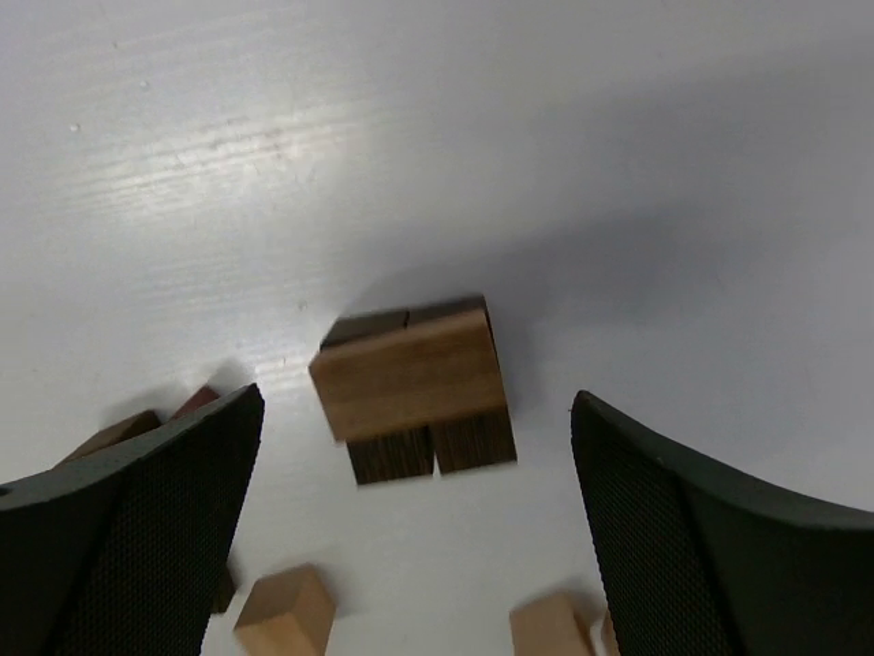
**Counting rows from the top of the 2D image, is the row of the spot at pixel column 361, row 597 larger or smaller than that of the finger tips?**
Larger.

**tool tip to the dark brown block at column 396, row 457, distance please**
5.5 cm.

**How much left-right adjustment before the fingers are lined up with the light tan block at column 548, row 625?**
Right by 5.7 cm.

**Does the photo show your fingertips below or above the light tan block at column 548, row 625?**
Above.

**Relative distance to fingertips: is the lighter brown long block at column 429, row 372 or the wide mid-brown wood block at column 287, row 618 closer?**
The lighter brown long block.

